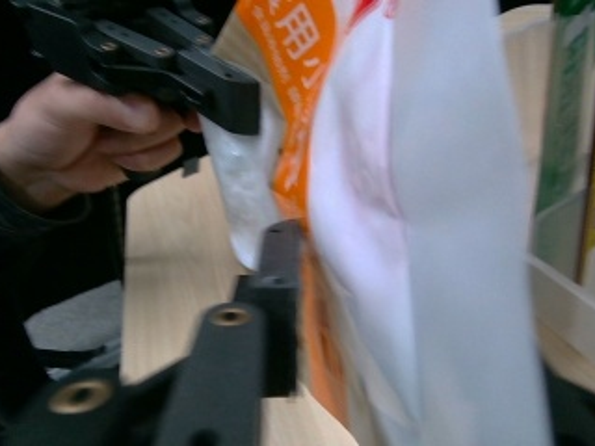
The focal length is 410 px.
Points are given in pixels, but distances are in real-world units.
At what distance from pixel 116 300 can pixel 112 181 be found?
1323mm

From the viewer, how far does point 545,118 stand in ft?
0.459

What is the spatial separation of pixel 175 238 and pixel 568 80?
32.6cm

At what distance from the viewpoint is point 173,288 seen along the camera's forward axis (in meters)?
0.321

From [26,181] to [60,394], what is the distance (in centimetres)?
23.7

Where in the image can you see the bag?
(382, 214)

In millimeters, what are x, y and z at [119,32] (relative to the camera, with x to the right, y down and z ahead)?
(-77, -83, 174)

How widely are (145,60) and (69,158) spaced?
0.102 metres

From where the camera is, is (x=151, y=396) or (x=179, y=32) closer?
(x=151, y=396)

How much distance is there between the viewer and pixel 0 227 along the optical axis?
270 millimetres

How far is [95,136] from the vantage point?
0.739 feet

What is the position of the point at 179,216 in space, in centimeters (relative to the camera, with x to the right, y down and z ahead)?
(-12.2, -0.7, 41.5)

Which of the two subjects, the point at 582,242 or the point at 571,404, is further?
the point at 582,242

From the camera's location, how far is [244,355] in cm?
6.3

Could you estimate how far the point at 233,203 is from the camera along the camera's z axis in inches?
6.98

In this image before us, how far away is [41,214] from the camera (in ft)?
0.898

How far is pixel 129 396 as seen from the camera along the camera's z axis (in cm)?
6.1

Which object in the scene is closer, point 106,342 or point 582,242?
point 582,242
